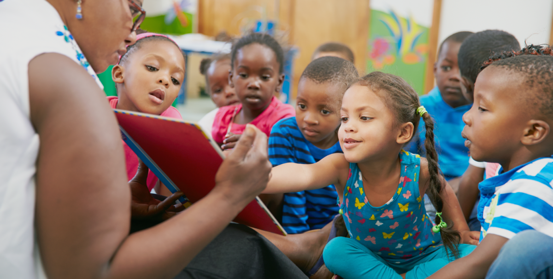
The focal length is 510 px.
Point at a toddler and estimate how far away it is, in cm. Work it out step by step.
Position in the image: (312, 139)
Opposite edges: (297, 232), (325, 58)
Span in pixels = √((325 - 297)² + (232 - 58)²) = 176 px
True span ≈ 46.5 cm
Depth = focal length · true span / span in pixels = 510 · 46.5 / 176 = 134.7 cm
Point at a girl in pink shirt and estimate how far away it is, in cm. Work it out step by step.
Position in the image: (148, 85)
Opposite edges: (148, 189), (155, 33)
Span in pixels = √((155 - 148)² + (189 - 33)²) = 156 px
True span ≈ 37.9 cm
Depth = focal length · true span / span in pixels = 510 · 37.9 / 156 = 123.9 cm
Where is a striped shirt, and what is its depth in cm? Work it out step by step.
Position in the image: (308, 200)
Opposite edges: (286, 118), (314, 229)
Span in pixels = √((314 - 286)² + (229 - 118)²) = 114 px
True span ≈ 30.1 cm
Depth = focal length · true span / span in pixels = 510 · 30.1 / 114 = 134.7 cm
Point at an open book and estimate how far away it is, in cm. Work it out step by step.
Position in the image: (185, 160)
Opposite edges: (115, 109), (285, 234)
Span in pixels = √((285 - 115)² + (234 - 109)²) = 211 px
True span ≈ 35.6 cm
Depth = focal length · true span / span in pixels = 510 · 35.6 / 211 = 86.0 cm
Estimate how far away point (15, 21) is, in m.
0.723
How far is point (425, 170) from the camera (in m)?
1.091
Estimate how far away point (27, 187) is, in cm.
69.1
